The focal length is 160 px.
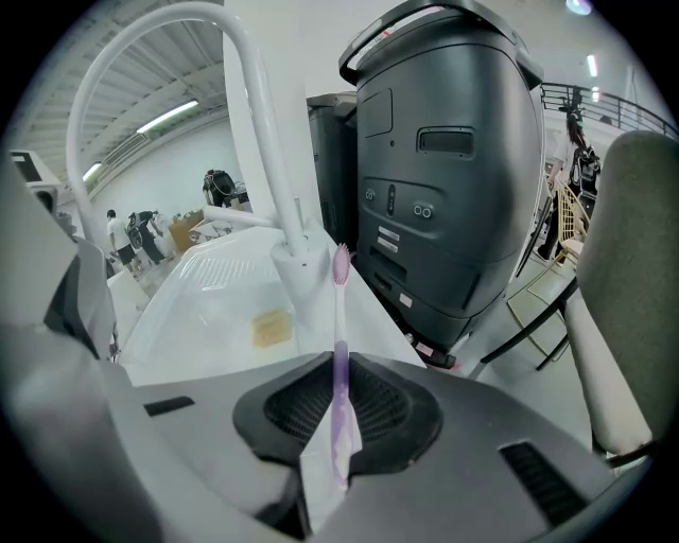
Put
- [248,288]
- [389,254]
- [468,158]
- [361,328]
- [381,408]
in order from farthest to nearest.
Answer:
[389,254]
[248,288]
[468,158]
[361,328]
[381,408]

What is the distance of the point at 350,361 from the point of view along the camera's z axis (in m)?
0.099

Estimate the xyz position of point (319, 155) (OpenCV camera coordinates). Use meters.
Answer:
(-0.110, -0.605, 0.716)

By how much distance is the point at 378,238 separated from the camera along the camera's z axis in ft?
1.774

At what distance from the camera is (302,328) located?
0.646 feet

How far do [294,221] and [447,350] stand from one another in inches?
24.51

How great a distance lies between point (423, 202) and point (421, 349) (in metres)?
0.473

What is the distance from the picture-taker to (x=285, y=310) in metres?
0.384

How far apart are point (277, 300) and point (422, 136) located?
0.511 m

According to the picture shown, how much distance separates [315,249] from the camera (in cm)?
13.3

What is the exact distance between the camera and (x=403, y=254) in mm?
453

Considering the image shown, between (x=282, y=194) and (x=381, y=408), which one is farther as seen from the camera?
(x=282, y=194)

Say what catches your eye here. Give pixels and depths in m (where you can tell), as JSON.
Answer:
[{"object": "grey chair", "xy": [631, 277]}, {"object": "tall black machine", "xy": [446, 160], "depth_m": 0.245}, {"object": "pink-purple toothbrush", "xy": [340, 351], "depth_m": 0.106}, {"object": "white faucet", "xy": [266, 128]}]

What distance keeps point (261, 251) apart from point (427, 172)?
0.474 m

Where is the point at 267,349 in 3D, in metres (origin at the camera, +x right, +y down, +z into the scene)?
(-0.167, 0.176, 0.326)

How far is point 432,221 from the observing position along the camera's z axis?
333 mm

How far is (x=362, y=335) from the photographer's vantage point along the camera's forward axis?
0.550 ft

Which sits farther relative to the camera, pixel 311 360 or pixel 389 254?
pixel 389 254
